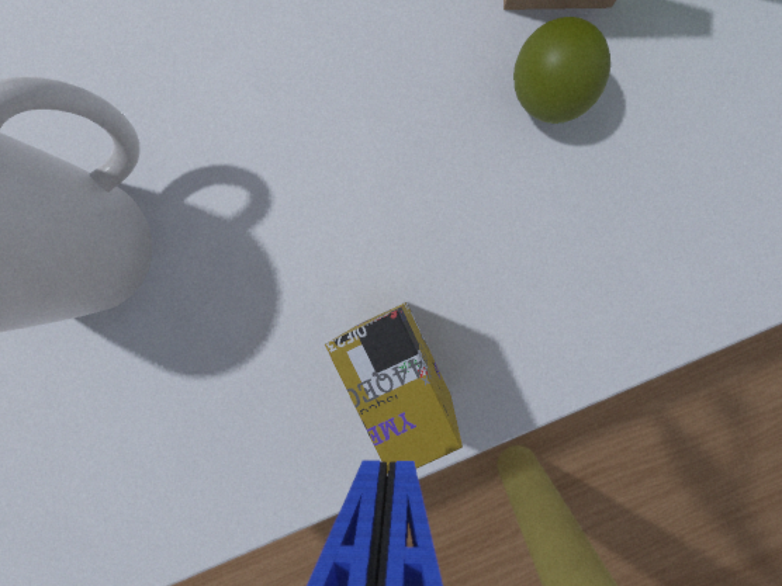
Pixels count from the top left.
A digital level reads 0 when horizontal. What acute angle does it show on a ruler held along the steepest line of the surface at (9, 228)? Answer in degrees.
around 89°
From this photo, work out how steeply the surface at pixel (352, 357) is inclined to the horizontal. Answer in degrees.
around 0°
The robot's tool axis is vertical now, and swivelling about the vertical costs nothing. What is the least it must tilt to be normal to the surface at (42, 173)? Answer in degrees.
around 87°
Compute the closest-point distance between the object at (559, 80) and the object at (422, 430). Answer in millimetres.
around 108 mm
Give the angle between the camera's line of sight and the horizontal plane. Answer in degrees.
around 85°
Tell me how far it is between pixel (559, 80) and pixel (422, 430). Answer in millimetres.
around 155 mm
